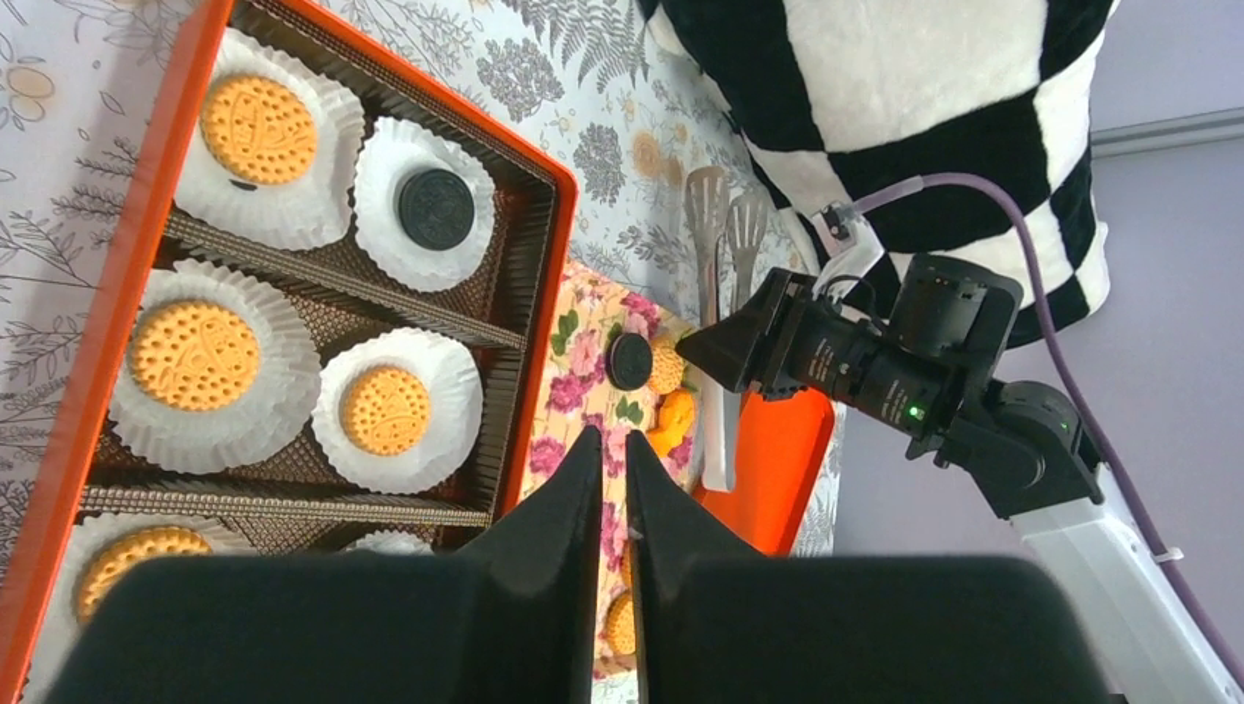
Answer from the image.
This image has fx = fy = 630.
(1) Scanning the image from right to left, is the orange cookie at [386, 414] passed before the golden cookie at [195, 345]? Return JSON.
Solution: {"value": "yes"}
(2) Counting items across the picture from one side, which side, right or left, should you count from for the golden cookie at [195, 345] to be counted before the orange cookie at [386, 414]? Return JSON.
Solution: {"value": "left"}
